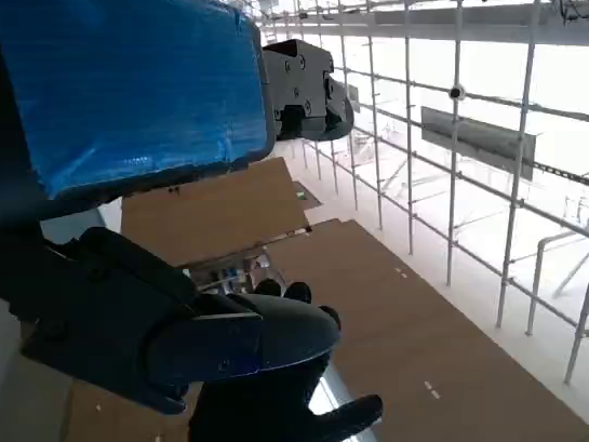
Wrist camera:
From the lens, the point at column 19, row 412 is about 1.79 metres away.
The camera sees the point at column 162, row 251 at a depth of 3.34 metres.
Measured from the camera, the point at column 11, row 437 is 1.67 metres away.
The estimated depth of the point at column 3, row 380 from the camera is 1.77 metres.
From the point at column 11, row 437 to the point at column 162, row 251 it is 1.80 metres.
